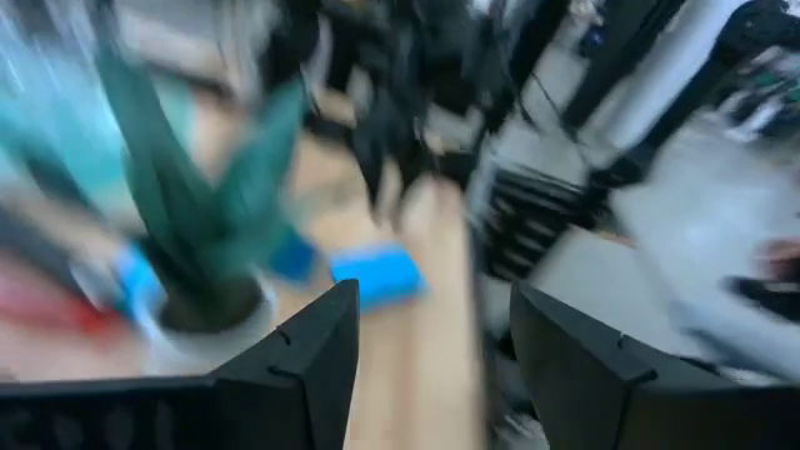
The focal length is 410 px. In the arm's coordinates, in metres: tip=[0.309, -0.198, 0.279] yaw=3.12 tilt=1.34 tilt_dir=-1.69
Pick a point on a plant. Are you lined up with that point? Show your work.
Plant: pixel (206, 238)
Where the gripper would land, going straight down: below the image
Gap right in the image ≈ -0.099 m
Gap up in the image ≈ 0.133 m
Image right, in the arm's axes = (cos(yaw), sin(yaw)) = (cos(3.12), sin(3.12)) = (-1.000, 0.022)
Image up, in the arm's axes = (-sin(yaw), cos(yaw)) = (-0.022, -1.000)
Move = gap right * image right + gap up * image up = -0.099 * (-1.000, 0.022) + 0.133 * (-0.022, -1.000) = (0.096, -0.135) m
Goal = tip + move = (0.309, -0.198) + (0.096, -0.135) = (0.405, -0.333) m
Length of the move = sqrt(0.096^2 + (-0.135)^2) = 0.166 m
Lined up (within 0.02 m)? 0.166 >= 0.02, so no
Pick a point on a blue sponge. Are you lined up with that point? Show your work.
Blue sponge: pixel (378, 275)
Where the gripper would land, going straight down: below the image
Gap right in the image ≈ 0.057 m
Gap up in the image ≈ 0.297 m
Image right, in the arm's axes = (cos(yaw), sin(yaw)) = (cos(3.12), sin(3.12)) = (-1.000, 0.022)
Image up, in the arm's axes = (-sin(yaw), cos(yaw)) = (-0.022, -1.000)
Move = gap right * image right + gap up * image up = 0.057 * (-1.000, 0.022) + 0.297 * (-0.022, -1.000) = (-0.064, -0.296) m
Goal = tip + move = (0.309, -0.198) + (-0.064, -0.296) = (0.245, -0.494) m
Length of the move = sqrt((-0.064)^2 + (-0.296)^2) = 0.303 m
Lined up (within 0.02 m)? 0.303 >= 0.02, so no
